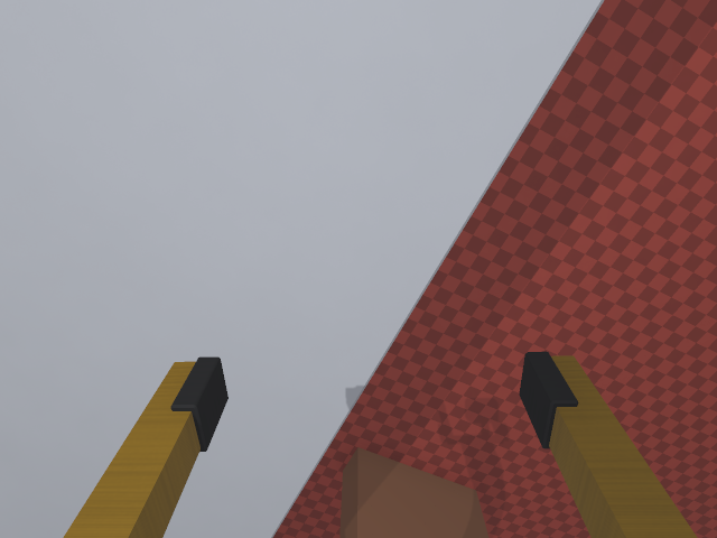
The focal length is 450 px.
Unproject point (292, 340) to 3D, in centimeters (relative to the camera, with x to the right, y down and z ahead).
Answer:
(-4.0, 4.4, 27.7)

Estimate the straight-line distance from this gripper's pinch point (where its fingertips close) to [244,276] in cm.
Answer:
15.6

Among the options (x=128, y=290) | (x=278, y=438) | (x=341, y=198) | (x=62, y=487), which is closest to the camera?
(x=341, y=198)

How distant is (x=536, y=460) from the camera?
1405 mm

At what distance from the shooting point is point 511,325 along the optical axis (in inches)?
47.31

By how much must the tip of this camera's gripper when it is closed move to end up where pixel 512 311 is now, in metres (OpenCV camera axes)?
(0.401, 0.082, 1.063)

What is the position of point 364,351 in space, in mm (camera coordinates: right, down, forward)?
(4, 51, 280)

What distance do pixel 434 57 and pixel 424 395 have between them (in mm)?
1194

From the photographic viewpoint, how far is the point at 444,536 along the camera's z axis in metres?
1.243

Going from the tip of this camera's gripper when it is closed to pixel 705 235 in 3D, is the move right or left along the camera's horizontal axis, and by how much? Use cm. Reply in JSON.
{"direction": "right", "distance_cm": 83.8}

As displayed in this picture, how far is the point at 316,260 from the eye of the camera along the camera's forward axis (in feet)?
0.835

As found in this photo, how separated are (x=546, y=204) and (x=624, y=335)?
456 mm

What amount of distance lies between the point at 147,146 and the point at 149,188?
0.022 metres

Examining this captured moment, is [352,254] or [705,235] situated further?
[705,235]

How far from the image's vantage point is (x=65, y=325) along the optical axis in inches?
10.76

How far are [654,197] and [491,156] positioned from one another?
1041 millimetres

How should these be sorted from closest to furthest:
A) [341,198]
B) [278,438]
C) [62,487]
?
1. [341,198]
2. [278,438]
3. [62,487]

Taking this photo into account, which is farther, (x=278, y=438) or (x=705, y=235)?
(x=705, y=235)

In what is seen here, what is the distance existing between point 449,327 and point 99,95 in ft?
3.548

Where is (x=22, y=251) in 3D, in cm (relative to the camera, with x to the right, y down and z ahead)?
(-18.8, -1.0, 25.3)

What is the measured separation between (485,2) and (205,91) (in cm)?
13.6

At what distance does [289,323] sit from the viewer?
0.272m

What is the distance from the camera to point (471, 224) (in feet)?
3.557

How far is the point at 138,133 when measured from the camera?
0.226 m

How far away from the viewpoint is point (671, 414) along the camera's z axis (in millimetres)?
1326

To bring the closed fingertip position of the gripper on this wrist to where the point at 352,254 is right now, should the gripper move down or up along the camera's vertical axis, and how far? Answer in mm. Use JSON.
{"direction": "up", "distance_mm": 36}

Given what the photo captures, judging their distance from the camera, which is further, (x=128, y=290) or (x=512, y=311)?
(x=512, y=311)
